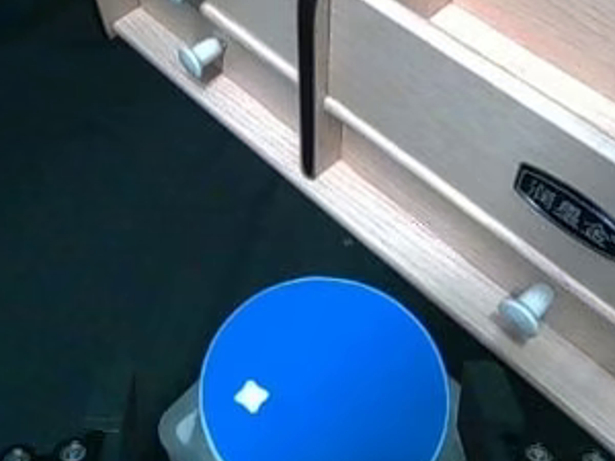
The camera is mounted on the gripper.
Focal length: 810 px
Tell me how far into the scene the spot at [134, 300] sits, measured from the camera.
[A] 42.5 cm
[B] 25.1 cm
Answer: B
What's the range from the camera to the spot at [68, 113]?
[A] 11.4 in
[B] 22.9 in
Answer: A
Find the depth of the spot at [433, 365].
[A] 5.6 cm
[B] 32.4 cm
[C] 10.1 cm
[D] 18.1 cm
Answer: D
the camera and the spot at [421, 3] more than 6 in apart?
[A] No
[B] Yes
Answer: B
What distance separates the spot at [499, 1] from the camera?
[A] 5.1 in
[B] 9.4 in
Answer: B
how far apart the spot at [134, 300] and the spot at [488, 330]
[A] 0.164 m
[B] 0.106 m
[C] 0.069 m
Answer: B
